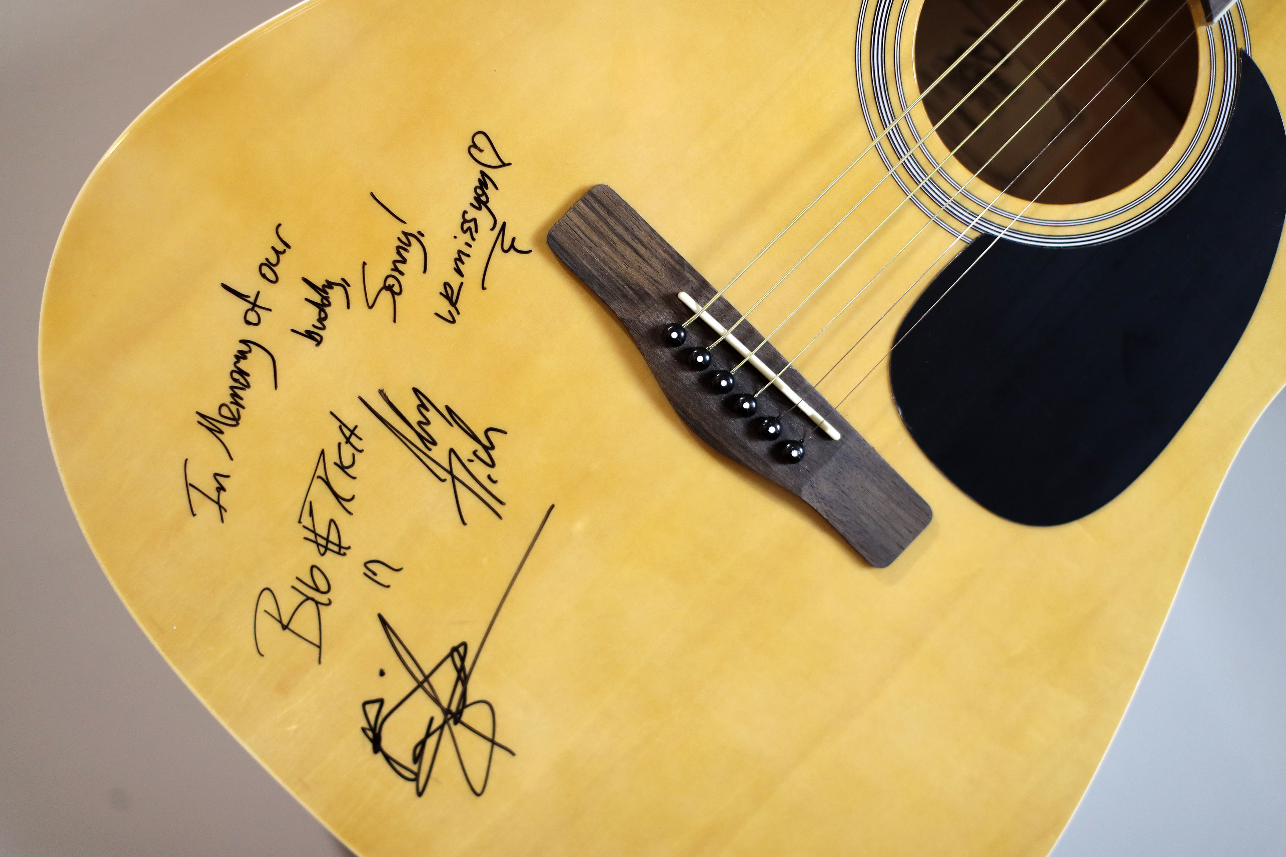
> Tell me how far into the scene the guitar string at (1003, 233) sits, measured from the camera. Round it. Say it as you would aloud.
twenty-nine centimetres
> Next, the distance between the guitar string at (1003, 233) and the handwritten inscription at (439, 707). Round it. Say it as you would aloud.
twenty-six centimetres
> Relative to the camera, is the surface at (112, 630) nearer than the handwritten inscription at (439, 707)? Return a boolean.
false
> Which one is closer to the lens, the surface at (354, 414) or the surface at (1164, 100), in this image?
the surface at (354, 414)
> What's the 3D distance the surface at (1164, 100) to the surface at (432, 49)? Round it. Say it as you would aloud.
twenty-eight centimetres
